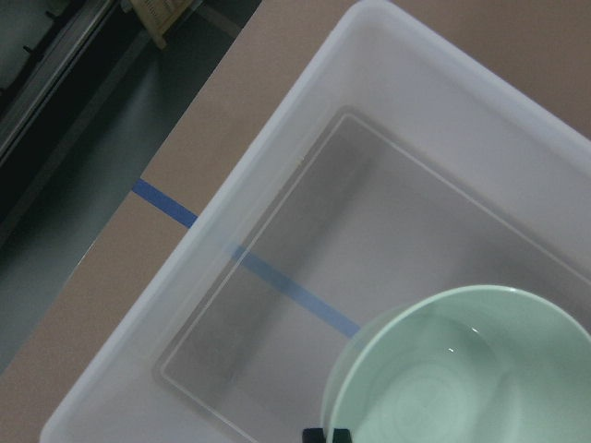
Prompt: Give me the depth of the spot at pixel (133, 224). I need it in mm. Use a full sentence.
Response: Relative to the camera, the spot at pixel (133, 224) sits at a depth of 276 mm.

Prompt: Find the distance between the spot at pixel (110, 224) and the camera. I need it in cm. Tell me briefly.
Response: The depth of the spot at pixel (110, 224) is 27.7 cm.

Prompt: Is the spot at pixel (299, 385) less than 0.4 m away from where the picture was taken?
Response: yep

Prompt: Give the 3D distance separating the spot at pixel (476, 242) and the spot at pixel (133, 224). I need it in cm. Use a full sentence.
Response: Measured point to point, the spot at pixel (476, 242) and the spot at pixel (133, 224) are 22.0 cm apart.

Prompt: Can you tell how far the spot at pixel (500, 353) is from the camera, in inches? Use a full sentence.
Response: The distance from the camera to the spot at pixel (500, 353) is 8.5 in.

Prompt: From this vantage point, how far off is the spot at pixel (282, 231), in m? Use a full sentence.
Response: The distance between the lens and the spot at pixel (282, 231) is 0.275 m.

